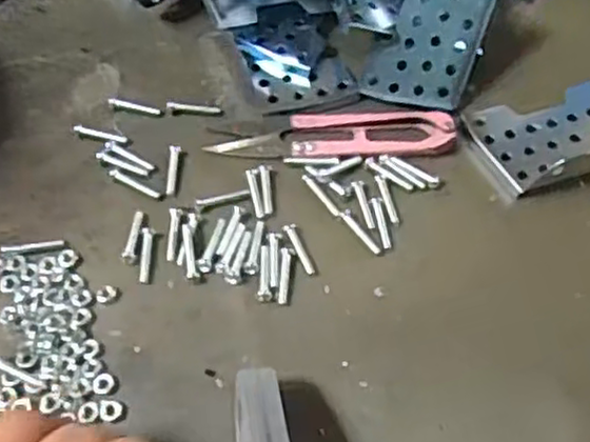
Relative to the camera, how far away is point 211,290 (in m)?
0.28

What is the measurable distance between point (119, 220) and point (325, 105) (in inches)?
3.93

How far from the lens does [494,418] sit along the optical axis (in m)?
0.26

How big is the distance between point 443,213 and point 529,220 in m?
0.04

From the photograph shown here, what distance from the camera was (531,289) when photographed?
28.4cm

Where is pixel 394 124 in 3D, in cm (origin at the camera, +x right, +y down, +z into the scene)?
(4.3, -4.1, 31.9)

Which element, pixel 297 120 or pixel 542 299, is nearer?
pixel 542 299

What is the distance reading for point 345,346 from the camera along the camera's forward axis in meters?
0.27

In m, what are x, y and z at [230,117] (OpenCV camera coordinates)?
(-0.028, -0.045, 0.325)

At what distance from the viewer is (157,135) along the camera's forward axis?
0.32 metres

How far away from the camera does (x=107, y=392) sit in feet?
0.86

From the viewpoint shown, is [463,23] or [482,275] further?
[463,23]

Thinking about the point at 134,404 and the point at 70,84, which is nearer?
the point at 134,404

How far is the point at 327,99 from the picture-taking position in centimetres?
32.8

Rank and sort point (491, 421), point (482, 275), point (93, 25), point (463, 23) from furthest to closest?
1. point (93, 25)
2. point (463, 23)
3. point (482, 275)
4. point (491, 421)

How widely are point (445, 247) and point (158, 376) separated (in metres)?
0.12

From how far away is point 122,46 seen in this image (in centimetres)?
34.9

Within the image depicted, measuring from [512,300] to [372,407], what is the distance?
2.74 inches

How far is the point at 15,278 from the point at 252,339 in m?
0.09

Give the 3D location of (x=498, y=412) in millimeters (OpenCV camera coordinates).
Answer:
(72, 67, 261)

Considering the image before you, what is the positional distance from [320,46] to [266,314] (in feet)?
0.43

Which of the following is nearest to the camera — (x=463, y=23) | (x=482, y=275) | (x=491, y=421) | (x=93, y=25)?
(x=491, y=421)

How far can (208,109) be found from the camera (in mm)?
327
